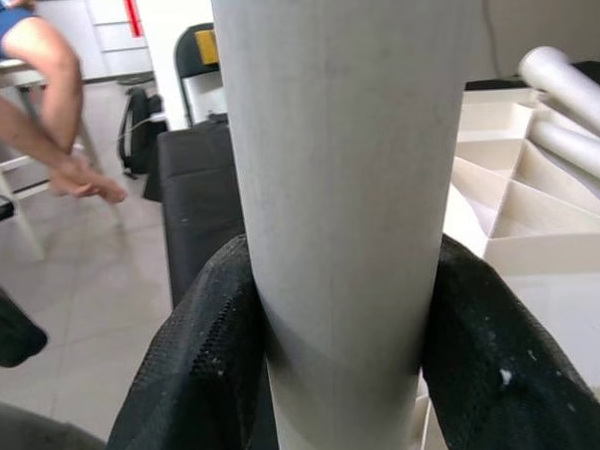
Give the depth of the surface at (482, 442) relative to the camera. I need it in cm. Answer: Around 6.0 centimetres.
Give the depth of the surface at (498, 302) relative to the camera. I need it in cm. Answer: Around 6.5 centimetres.
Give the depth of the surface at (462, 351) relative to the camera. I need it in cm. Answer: Around 6.5 centimetres.
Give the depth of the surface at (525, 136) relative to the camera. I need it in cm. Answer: Around 39.0 centimetres.
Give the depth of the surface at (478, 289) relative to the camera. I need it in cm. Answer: Around 6.8 centimetres.
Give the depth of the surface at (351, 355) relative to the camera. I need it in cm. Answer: Around 6.8 centimetres.
